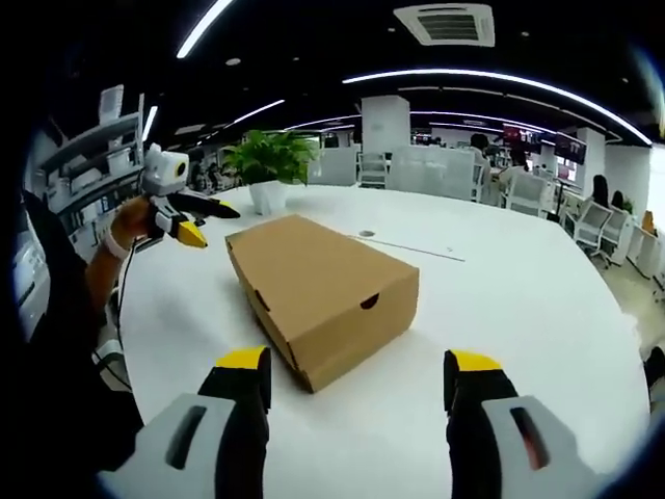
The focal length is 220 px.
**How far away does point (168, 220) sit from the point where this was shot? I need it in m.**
0.224 meters.

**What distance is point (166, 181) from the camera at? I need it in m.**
0.241 meters.

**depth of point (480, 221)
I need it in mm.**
636 millimeters.

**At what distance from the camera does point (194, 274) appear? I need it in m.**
0.410 meters.

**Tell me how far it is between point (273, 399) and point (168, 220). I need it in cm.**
26.4 centimeters.

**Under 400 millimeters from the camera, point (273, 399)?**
Yes.

